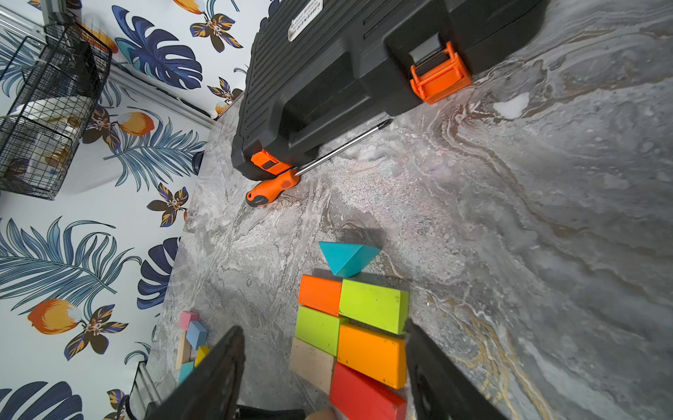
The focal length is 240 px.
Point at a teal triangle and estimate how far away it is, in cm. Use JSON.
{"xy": [349, 257], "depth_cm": 20.9}
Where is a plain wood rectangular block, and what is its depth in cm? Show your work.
Pixel: (312, 363)
Opposite edges: (304, 378), (319, 349)
Apparent size = sqrt((319 - 304)^2 + (378 - 349)^2) = 33 px
True size ≈ 3.2 cm
Depth = focal length * true size / apparent size = 240 * 3.2 / 33 = 23.3 cm
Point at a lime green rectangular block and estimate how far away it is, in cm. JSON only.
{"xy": [377, 305], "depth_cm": 19.4}
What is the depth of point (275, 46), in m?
0.347
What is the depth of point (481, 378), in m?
0.148
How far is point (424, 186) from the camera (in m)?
0.209
